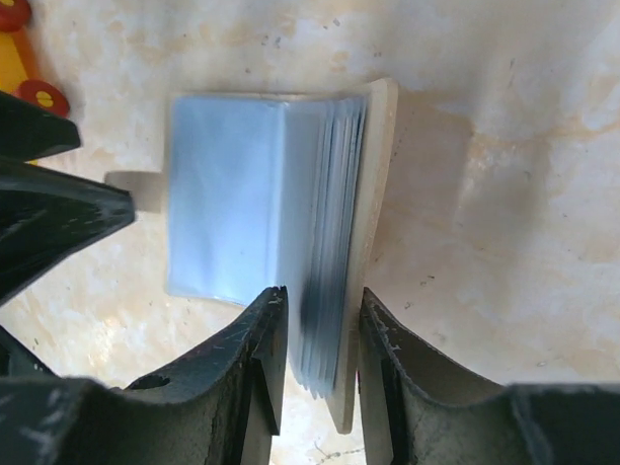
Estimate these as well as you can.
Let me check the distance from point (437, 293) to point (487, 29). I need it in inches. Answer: Somewhere around 3.7 in.
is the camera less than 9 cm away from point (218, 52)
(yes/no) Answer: No
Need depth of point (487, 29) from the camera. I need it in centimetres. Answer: The depth is 14.3 cm.
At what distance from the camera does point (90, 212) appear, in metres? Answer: The depth is 0.159 m.
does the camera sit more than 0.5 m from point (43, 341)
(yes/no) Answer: No
